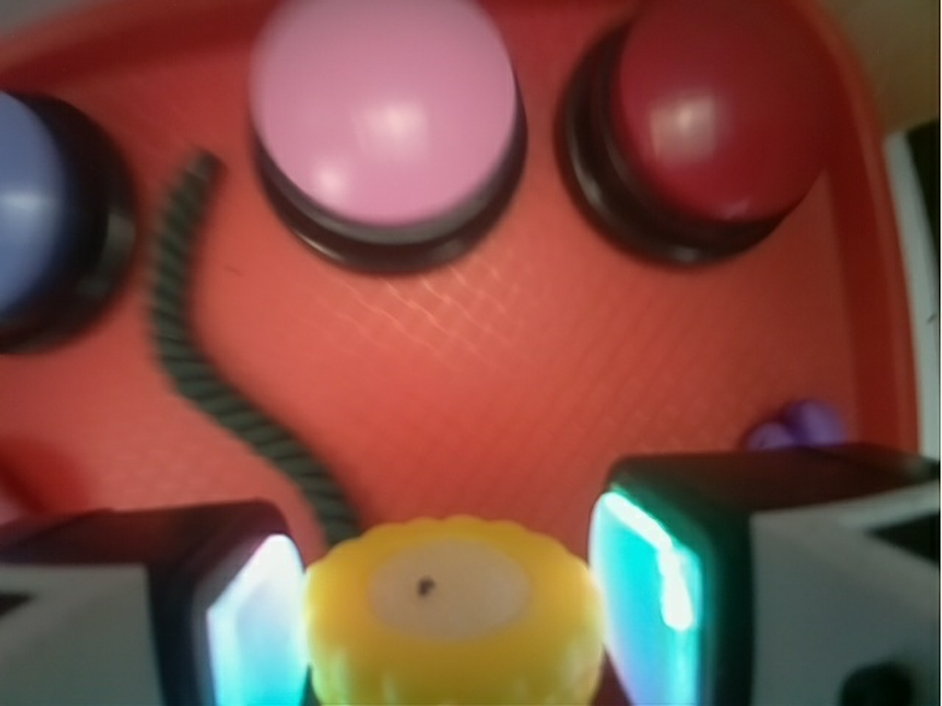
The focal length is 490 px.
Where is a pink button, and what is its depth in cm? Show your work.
Position in the image: (386, 111)
Opposite edges: (252, 122), (518, 122)
Size in pixels = 518 - 252 = 266 px
True size ≈ 7.1 cm
Distance from the camera = focal length * true size / size in pixels = 490 * 7.1 / 266 = 13.1 cm
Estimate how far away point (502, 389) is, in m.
0.160
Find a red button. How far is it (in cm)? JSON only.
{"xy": [707, 111], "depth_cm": 12.0}
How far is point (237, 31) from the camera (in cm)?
14.7
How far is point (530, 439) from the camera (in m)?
0.161
